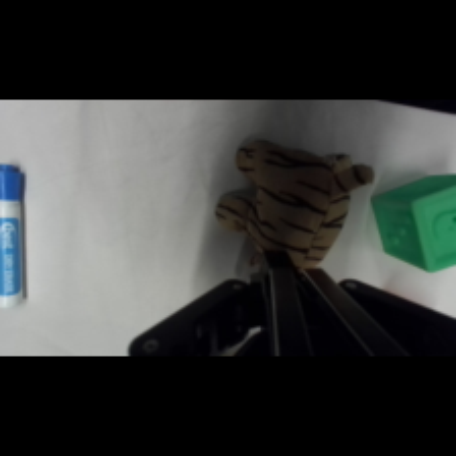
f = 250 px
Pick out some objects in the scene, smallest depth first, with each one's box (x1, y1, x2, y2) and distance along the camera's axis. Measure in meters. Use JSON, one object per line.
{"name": "green block", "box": [373, 175, 456, 273], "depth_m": 0.180}
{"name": "blue and white marker", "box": [0, 165, 24, 307], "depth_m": 0.207}

